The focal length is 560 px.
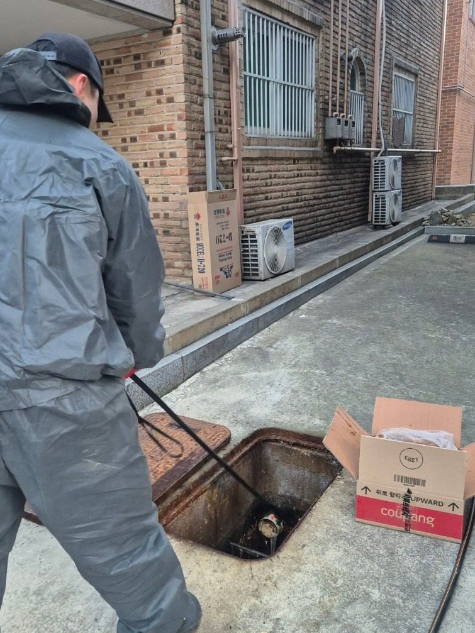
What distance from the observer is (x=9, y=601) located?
78.8 inches

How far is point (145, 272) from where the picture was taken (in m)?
1.59

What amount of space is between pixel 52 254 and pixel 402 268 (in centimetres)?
725

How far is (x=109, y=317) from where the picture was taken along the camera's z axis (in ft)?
4.93

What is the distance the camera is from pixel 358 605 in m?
2.00

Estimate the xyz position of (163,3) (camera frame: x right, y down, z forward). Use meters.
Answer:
(-0.68, -2.86, 5.04)

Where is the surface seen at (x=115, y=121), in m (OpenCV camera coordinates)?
(-1.27, -2.03, 5.72)

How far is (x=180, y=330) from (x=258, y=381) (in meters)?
0.71

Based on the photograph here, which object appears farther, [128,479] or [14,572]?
[14,572]

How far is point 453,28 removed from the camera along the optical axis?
15.1m

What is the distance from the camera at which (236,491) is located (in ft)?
9.75

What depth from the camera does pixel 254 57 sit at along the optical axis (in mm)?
6778

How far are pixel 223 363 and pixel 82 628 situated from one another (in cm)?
272

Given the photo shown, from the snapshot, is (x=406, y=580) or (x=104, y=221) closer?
(x=104, y=221)

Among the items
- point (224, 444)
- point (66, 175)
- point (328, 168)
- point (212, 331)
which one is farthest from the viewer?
point (328, 168)

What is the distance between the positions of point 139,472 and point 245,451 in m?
1.57

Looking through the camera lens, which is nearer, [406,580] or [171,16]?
[406,580]

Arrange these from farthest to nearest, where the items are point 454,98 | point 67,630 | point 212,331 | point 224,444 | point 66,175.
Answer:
point 454,98
point 212,331
point 224,444
point 67,630
point 66,175

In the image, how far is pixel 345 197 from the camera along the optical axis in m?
9.74

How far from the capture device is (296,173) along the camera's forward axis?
310 inches

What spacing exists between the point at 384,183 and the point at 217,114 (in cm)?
511

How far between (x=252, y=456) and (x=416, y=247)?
7554mm

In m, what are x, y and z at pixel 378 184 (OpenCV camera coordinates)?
(2.52, -2.38, 10.21)
